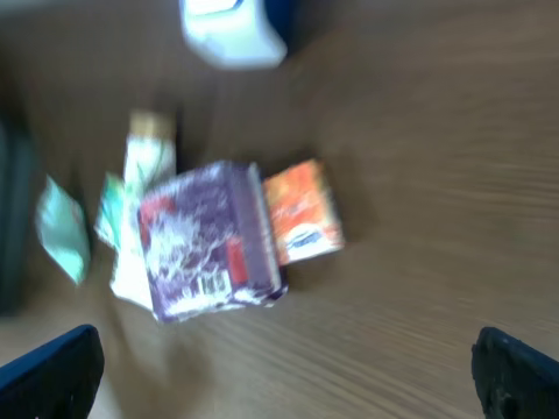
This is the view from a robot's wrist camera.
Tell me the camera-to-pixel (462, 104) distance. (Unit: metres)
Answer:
Around 0.272 meters.
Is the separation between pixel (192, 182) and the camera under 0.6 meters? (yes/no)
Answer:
yes
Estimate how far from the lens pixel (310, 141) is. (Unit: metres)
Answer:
Around 0.341 meters.
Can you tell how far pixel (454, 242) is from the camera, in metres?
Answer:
The camera is 0.269 meters from pixel (454, 242).
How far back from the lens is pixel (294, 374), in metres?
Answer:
Its depth is about 0.335 meters.
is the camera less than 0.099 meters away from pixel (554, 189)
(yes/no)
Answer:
no
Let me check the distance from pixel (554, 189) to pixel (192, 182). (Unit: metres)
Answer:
It comes to 0.273 meters.
